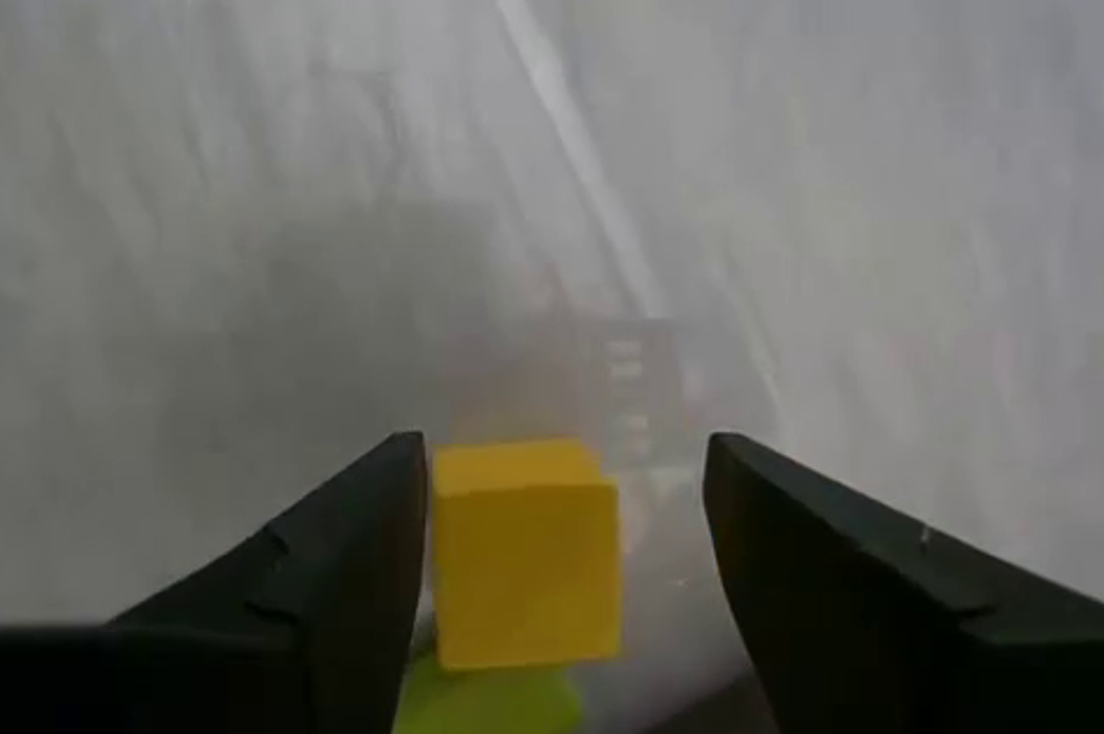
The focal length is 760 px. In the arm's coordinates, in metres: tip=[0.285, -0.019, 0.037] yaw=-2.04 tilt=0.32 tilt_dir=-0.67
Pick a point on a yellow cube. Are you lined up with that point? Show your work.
Yellow cube: pixel (526, 551)
Where the gripper would land: (533, 433)
Gap right in the picture ≈ -0.003 m
Gap up in the picture ≈ -0.016 m
Picture right, in the arm's axes = (cos(yaw), sin(yaw)) = (cos(-2.04), sin(-2.04)) = (-0.452, -0.892)
Picture up, in the arm's axes = (-sin(yaw), cos(yaw)) = (0.892, -0.452)
Move = gap right × picture right + gap up × picture up = -0.003 × (-0.452, -0.892) + (-0.016) × (0.892, -0.452) = (-0.013, 0.010) m
Target = tip + move = (0.285, -0.019) + (-0.013, 0.010) = (0.272, -0.009) m
Distance to move = √((-0.013)² + 0.010²) = 0.016 m
Lined up (within 0.02 m)? 0.016 < 0.02, so yes
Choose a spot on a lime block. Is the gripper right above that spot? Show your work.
Lime block: pixel (482, 709)
Where the gripper would land: (533, 433)
Gap right in the picture ≈ -0.009 m
Gap up in the picture ≈ -0.053 m
Picture right, in the arm's axes = (cos(yaw), sin(yaw)) = (cos(-2.04), sin(-2.04)) = (-0.452, -0.892)
Picture up, in the arm's axes = (-sin(yaw), cos(yaw)) = (0.892, -0.452)
Move = gap right × picture right + gap up × picture up = -0.009 × (-0.452, -0.892) + (-0.053) × (0.892, -0.452) = (-0.043, 0.032) m
Target = tip + move = (0.285, -0.019) + (-0.043, 0.032) = (0.242, 0.013) m
Distance to move = √((-0.043)² + 0.032²) = 0.054 m
Lined up (within 0.02 m)? 0.054 ≥ 0.02, so no
